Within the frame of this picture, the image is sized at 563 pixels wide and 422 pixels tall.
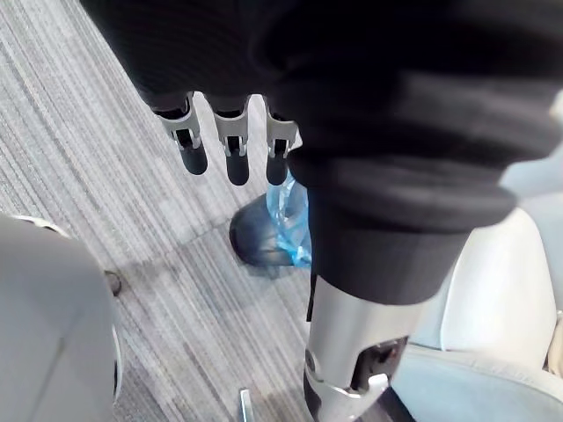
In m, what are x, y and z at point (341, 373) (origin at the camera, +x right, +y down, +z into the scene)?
(0.017, 0.049, 0.084)

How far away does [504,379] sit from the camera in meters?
0.492

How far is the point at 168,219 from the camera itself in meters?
0.578

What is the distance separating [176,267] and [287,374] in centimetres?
39.9

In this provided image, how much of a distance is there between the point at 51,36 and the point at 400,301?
2.478ft

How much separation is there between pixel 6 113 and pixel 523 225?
1.301 m

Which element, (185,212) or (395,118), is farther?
(185,212)

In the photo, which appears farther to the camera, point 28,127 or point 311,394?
point 28,127

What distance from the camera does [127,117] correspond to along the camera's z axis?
558 mm

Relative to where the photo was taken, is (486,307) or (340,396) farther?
(486,307)

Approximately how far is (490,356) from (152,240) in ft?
2.327

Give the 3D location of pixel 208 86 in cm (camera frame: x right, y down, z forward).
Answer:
(-2.4, -3.9, 7.9)

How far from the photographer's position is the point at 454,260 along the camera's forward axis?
0.070 m

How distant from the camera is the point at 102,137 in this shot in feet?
1.735

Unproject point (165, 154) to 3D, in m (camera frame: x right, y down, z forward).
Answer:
(-0.274, -0.145, 0.594)

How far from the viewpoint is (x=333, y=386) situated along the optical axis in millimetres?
87

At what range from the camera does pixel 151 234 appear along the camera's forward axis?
1.823 feet

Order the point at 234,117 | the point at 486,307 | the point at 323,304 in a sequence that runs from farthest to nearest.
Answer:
the point at 486,307
the point at 234,117
the point at 323,304

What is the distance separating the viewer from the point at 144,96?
9.1cm

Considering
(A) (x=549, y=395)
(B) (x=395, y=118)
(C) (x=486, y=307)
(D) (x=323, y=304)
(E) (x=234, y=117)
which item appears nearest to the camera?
(B) (x=395, y=118)

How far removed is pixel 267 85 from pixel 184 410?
2.203 feet

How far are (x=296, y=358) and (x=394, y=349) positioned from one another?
718mm

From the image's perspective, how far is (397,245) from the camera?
6.2 centimetres
